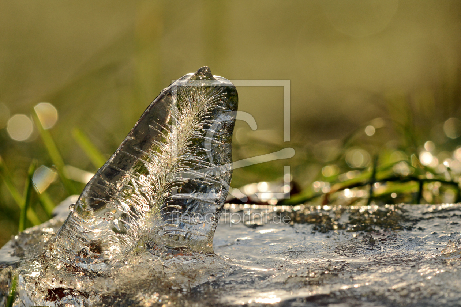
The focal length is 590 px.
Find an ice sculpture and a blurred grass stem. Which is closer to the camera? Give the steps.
Ice sculpture: at (158, 179), depth ≈ 16.7 cm
Blurred grass stem: at (27, 194), depth ≈ 22.1 cm
Depths: 16.7 < 22.1
Answer: ice sculpture
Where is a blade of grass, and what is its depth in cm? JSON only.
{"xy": [54, 154], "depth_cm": 26.7}
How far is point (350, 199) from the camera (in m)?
0.257
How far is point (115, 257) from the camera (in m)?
0.160
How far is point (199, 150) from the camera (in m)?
0.168
